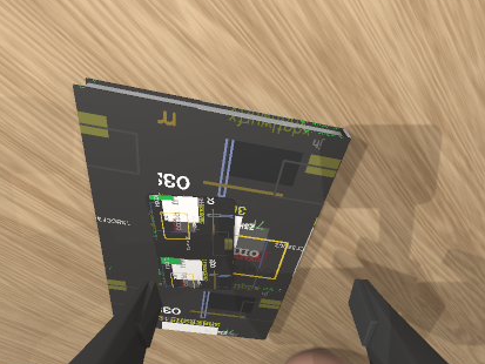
Lateral offset, tool tip to the book? Tell me briefly.
It's 2.7 cm left.
After a 15 cm push forward along its pointing axis, is the end effector still shy of pixel <129, 135>? (yes/no)
No
How far is the card from the end of the gripper fingers? Tell me briefly.
I'd put it at 9.3 cm.
How far do the fingertips need to slide left or right to match up with pixel <129, 135>? Tell me briefly.
That's 6.5 cm left.
Would the book remain out ahead of the end effector after it moves 3.5 cm forward? (yes/no)
Yes
